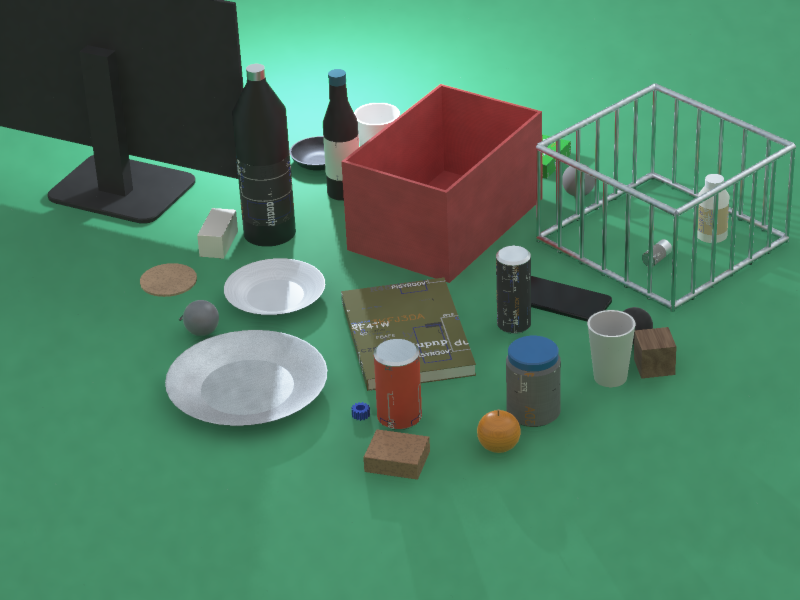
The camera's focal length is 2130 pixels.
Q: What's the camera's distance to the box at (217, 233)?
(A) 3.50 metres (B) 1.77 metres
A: (A) 3.50 metres
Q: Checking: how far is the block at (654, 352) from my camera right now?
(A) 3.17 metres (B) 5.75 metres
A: (A) 3.17 metres
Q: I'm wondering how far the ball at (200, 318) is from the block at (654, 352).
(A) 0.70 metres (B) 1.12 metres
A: (A) 0.70 metres
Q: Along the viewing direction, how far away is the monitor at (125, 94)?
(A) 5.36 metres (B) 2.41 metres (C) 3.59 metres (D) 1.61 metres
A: (C) 3.59 metres
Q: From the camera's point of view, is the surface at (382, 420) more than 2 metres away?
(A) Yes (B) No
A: (A) Yes
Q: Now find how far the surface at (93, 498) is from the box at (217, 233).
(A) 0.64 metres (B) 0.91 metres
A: (A) 0.64 metres
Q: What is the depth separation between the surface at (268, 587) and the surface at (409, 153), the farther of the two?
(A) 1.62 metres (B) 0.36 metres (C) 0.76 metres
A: (C) 0.76 metres
